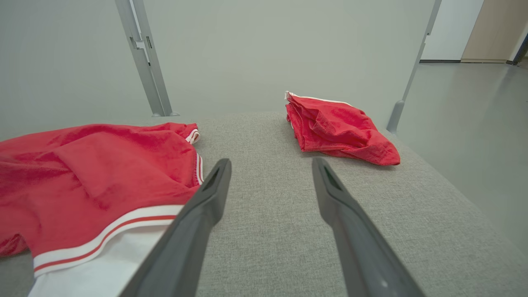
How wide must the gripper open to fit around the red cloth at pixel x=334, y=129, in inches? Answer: 5.8in, roughly.
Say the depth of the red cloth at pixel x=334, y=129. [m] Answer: Roughly 0.295m.
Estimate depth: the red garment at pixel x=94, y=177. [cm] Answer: Roughly 22.9cm from the viewpoint.
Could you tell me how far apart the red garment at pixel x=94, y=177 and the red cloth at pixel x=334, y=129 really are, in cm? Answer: Close to 31.0cm.
